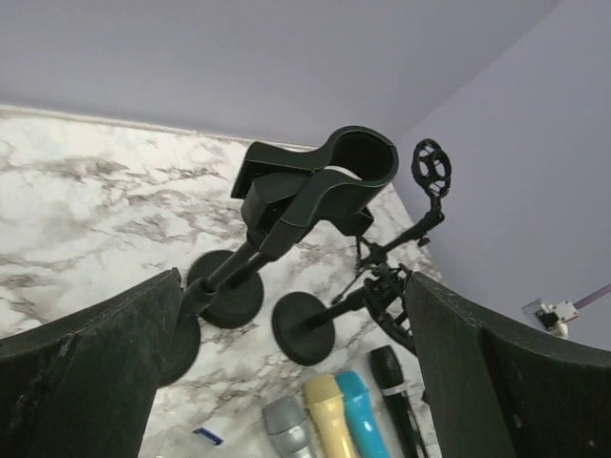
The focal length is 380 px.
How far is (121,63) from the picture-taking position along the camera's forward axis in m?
0.464

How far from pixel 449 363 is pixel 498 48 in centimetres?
88.3

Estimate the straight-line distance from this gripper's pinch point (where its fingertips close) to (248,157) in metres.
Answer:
0.073

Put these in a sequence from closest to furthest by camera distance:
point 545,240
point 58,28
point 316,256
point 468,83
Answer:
point 58,28 < point 316,256 < point 545,240 < point 468,83

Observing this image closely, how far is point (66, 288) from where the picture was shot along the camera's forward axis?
38.6 cm

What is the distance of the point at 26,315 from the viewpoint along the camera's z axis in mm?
354

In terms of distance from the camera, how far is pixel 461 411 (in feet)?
0.316

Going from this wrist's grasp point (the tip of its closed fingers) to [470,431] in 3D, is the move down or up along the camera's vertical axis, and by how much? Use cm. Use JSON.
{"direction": "down", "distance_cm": 3.0}

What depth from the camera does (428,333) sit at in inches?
4.82

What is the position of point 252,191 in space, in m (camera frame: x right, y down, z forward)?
(-0.028, -0.022, 0.192)

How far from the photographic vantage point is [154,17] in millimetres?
429

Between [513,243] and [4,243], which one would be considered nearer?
[4,243]

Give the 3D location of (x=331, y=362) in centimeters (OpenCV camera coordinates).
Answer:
(3.6, 19.3, 56.0)

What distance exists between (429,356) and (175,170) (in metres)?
0.512

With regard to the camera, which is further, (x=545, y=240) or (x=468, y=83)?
(x=468, y=83)

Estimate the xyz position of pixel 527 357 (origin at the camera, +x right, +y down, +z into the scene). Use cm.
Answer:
(4.0, 2.3, 6.8)

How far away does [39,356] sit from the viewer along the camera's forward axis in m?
0.072

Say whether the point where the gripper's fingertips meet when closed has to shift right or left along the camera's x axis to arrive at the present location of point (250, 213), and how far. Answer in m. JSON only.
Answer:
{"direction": "left", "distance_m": 0.025}

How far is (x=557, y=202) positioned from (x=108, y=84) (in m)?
0.829

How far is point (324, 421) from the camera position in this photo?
18.32 inches

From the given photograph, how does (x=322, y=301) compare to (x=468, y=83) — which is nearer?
(x=322, y=301)

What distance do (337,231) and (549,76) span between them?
53.5 cm

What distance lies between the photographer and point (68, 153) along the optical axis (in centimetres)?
46.2

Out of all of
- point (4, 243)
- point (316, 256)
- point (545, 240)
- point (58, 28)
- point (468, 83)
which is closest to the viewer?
point (4, 243)

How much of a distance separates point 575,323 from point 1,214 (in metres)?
0.959

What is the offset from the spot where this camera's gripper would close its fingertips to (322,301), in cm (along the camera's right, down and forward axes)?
(2.9, 9.1, 46.1)

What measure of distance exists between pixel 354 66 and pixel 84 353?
2.177 ft
